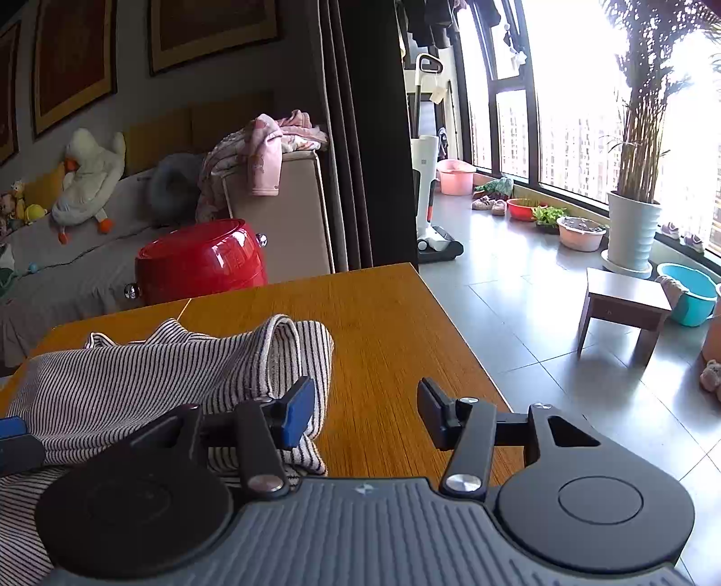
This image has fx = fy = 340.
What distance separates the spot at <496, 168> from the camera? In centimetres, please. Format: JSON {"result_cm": 307.6}
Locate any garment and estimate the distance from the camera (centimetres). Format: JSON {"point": [149, 383], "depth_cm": 18.8}
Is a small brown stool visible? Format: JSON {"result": true}
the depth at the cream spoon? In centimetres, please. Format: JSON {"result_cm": null}
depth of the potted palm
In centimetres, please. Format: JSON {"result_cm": 117.3}
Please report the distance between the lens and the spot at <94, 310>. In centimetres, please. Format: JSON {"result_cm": 78.5}
